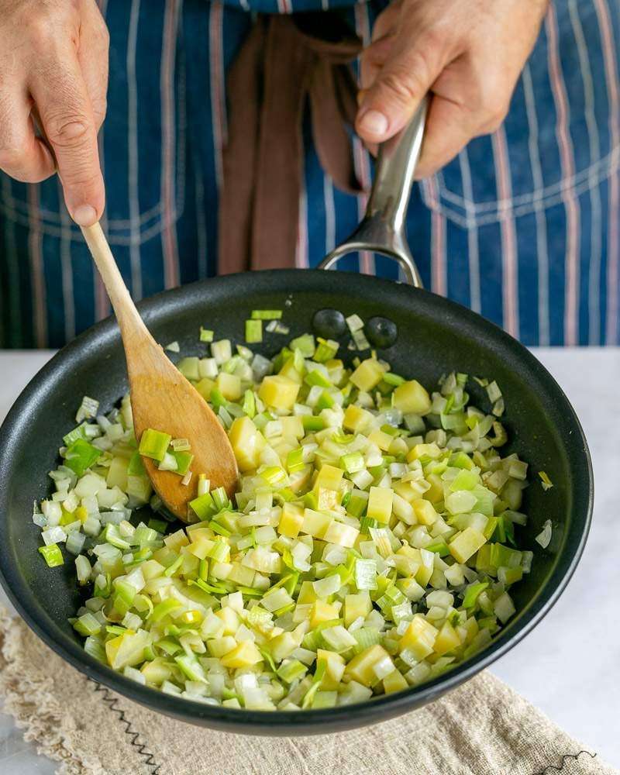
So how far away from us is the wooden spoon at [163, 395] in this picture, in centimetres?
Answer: 63.2 cm
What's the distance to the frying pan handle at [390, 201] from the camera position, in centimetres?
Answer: 68.5 cm
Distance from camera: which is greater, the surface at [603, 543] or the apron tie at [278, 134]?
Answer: the apron tie at [278, 134]
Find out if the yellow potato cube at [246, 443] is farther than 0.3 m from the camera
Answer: yep
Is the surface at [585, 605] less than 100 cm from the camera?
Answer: yep
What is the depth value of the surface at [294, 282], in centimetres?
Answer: 68.3 cm
